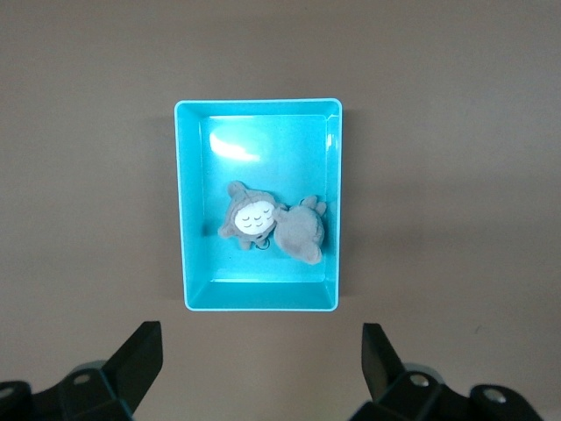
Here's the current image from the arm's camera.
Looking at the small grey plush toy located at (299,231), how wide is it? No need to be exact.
3 in
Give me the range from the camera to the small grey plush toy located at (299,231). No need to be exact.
21 in
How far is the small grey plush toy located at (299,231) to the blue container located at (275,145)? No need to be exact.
6 in
